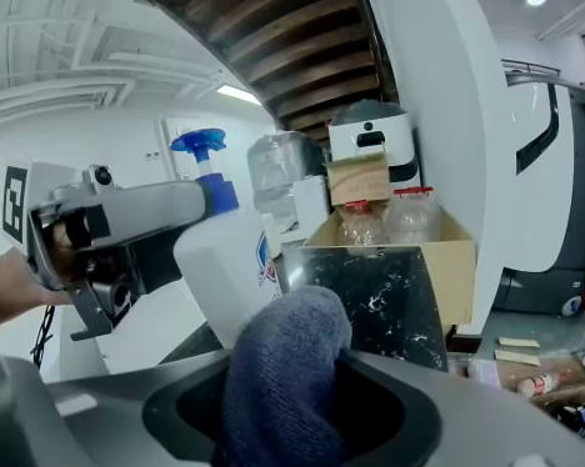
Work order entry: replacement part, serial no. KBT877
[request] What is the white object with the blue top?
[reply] A pump bottle
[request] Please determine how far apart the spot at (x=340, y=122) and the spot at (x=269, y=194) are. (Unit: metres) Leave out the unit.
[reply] 0.76
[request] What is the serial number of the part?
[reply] The serial number is KBT877.
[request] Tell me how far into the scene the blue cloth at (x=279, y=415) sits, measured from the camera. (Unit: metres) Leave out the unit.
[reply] 0.05
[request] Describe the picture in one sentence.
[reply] A gripper on the left is at a white pump bottle, with a dark blue fabric item in front and a cardboard box of clear containers behind, in a white-walled room.
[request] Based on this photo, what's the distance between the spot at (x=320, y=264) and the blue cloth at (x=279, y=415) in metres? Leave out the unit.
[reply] 0.30
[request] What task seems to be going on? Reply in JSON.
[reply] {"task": "handling a pump bottle with a gripper"}
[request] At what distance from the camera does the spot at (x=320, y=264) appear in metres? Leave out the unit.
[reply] 0.34
